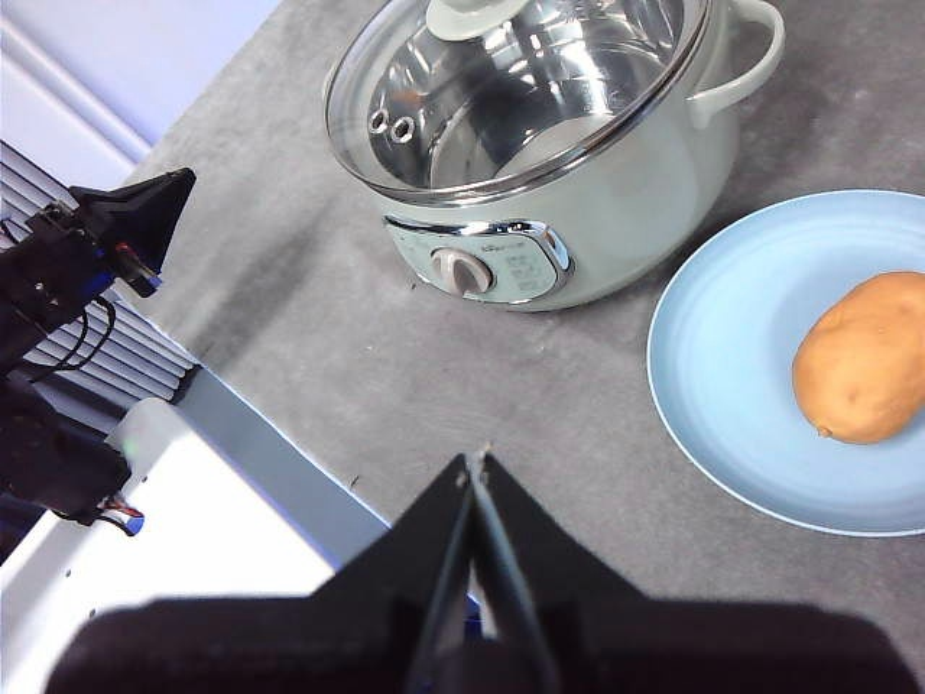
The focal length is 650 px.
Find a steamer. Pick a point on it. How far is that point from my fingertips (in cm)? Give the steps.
Where the fingertips would meet: at (473, 470), depth ≈ 13.4 cm
Steamer: at (578, 230), depth ≈ 36.3 cm
Ahead = object depth − fingertip depth = 36.3 − 13.4 = 22.9 cm
Right of the fingertips ≈ 5.9 cm
Down from the fingertips ≈ -9.0 cm
Distance = √(ahead² + right² + down²) = √(22.9² + 5.9² + (-9.0)²) = 25.3 cm
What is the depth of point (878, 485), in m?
0.325
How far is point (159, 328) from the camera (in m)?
0.625
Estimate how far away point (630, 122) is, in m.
0.328
